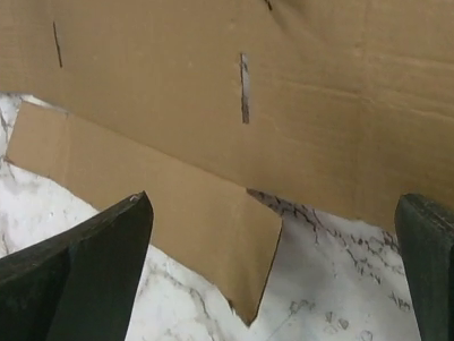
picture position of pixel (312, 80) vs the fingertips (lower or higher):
higher
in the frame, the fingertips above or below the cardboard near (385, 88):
below
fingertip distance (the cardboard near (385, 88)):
5.4 centimetres
